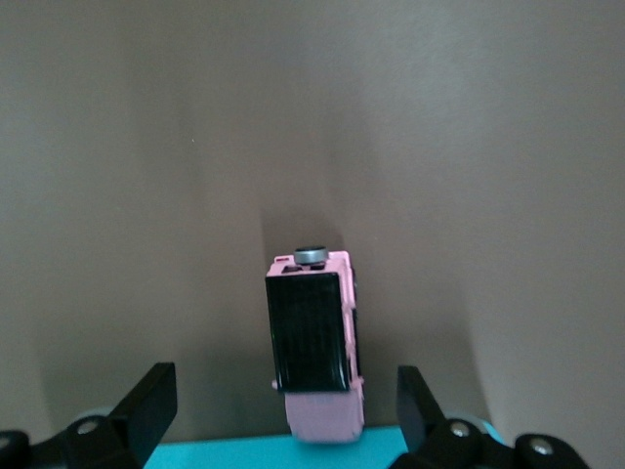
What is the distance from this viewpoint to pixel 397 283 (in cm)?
26.0

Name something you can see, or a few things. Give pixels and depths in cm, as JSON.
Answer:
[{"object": "jeep", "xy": [314, 337], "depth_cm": 21.0}]

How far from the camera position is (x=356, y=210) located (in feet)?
0.85

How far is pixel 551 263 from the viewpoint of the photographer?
9.63 inches

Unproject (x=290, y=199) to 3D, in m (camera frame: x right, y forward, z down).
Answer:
(-0.017, 0.265, -0.025)

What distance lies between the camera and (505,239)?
24.7cm

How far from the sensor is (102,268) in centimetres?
29.0

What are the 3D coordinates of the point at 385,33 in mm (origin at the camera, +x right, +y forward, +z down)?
(46, 246, -132)

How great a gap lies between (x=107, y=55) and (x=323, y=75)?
0.16 meters

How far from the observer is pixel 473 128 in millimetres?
244

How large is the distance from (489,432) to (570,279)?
4.49 inches

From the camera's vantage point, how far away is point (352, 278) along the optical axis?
24.8cm

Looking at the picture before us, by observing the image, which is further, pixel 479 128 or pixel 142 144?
pixel 142 144

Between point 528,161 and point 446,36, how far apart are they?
0.10 meters

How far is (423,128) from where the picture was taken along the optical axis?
24.8 centimetres

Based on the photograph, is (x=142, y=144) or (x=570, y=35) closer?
(x=570, y=35)

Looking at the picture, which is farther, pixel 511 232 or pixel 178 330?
pixel 178 330

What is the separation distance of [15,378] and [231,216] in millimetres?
234
